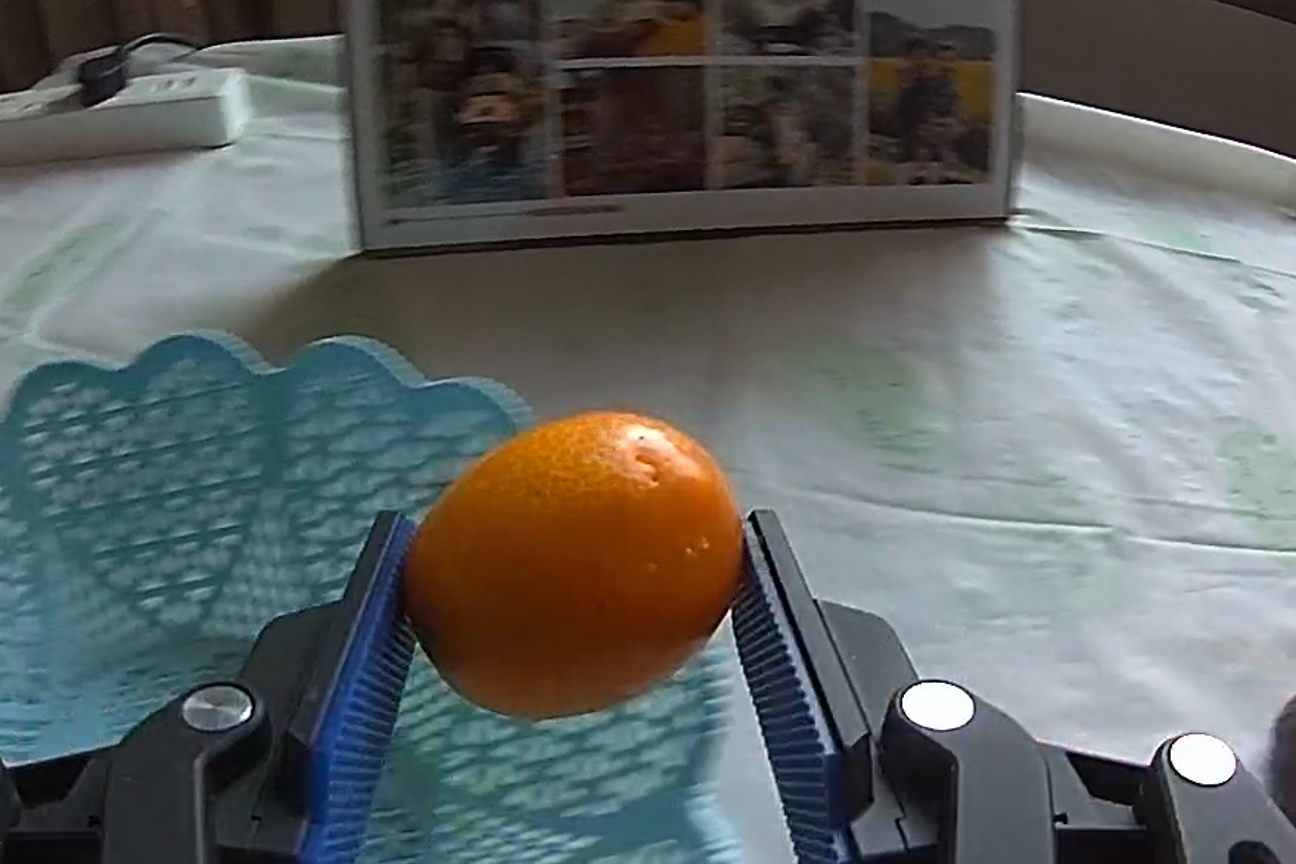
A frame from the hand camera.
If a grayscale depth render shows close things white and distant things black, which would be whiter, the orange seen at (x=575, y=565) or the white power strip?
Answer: The orange
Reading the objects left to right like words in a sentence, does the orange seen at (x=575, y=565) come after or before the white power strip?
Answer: After
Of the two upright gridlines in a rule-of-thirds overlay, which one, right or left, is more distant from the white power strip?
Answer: Right
